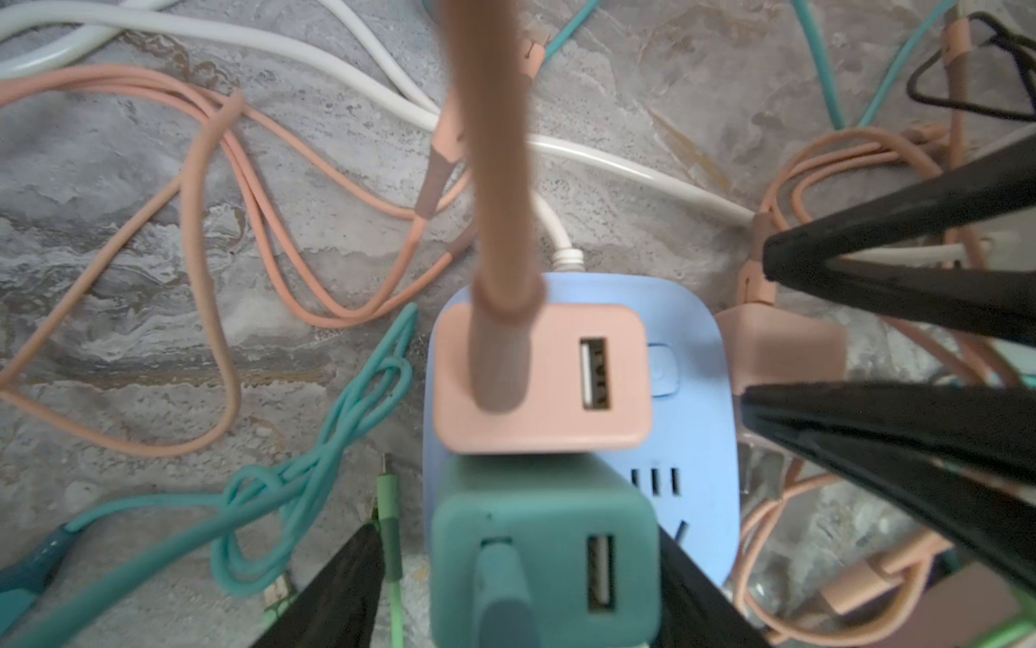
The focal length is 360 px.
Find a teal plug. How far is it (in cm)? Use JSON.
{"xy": [544, 530], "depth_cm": 6.0}
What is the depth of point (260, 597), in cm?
12.5
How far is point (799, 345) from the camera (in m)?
0.123
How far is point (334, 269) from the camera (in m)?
0.142
